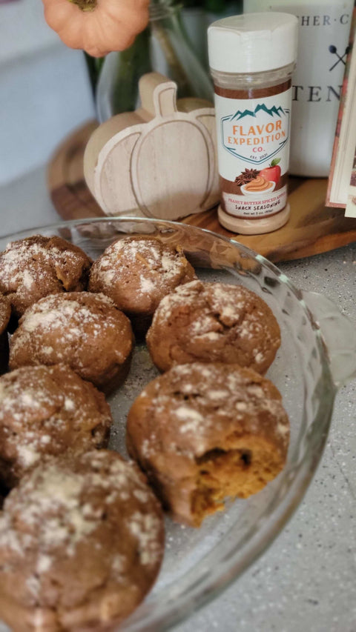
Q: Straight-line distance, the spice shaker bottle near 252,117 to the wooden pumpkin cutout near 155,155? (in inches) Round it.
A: I get 3 inches.
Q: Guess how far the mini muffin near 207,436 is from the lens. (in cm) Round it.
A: I'd say 36 centimeters.
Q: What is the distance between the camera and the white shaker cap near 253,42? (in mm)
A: I'd estimate 444 millimeters.
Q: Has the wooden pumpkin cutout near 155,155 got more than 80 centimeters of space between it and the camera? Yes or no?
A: no
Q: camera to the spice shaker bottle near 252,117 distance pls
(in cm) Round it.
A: 47 centimeters, roughly.
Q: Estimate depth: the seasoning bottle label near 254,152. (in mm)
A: That's 483 millimeters.
